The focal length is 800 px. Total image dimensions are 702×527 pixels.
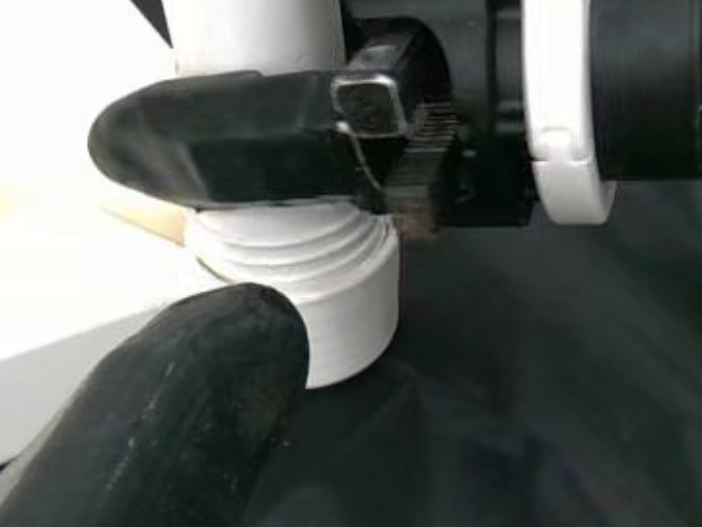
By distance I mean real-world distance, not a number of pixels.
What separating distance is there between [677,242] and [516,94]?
0.536ft

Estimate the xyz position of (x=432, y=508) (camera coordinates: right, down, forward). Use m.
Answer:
(0.021, 0.063, 0.202)

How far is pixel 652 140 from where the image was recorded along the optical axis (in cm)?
13.5

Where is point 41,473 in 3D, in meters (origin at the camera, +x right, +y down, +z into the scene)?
(-0.023, 0.016, 0.064)

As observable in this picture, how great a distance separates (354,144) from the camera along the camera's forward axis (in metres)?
0.149

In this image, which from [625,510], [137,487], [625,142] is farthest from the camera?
[625,510]

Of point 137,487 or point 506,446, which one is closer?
point 137,487

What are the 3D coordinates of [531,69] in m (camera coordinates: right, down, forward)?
(0.031, -0.033, 0.133)

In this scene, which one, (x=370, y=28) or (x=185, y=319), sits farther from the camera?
(x=370, y=28)

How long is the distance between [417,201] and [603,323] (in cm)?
13.0

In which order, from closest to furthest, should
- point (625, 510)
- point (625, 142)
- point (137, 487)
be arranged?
point (137, 487), point (625, 142), point (625, 510)

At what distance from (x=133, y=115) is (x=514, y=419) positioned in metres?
0.127

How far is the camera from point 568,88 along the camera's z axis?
5.17 inches

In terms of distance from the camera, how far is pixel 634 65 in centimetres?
12.9

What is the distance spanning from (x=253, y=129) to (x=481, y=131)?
45mm

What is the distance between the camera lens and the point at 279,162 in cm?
16.0

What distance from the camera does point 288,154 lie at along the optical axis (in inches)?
6.20

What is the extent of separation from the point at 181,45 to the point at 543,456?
0.136 m

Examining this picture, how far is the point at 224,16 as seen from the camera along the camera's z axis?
0.553ft

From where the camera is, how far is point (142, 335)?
0.272 ft

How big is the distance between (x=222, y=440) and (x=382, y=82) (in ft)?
0.256

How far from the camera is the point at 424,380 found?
0.235 metres

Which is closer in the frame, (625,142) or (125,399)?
(125,399)
